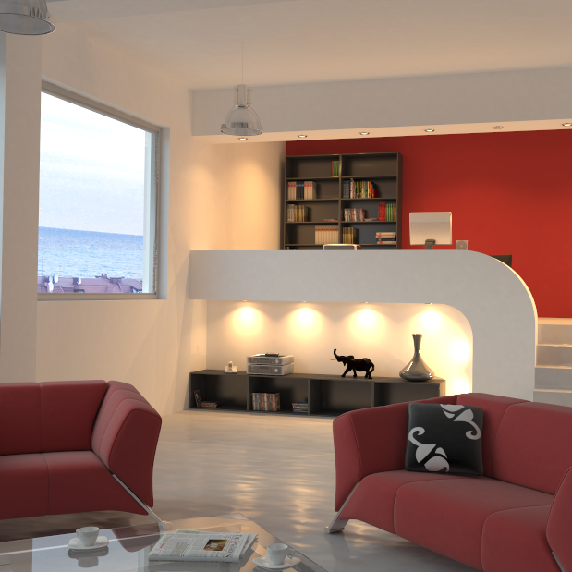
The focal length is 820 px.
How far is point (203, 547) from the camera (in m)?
3.179
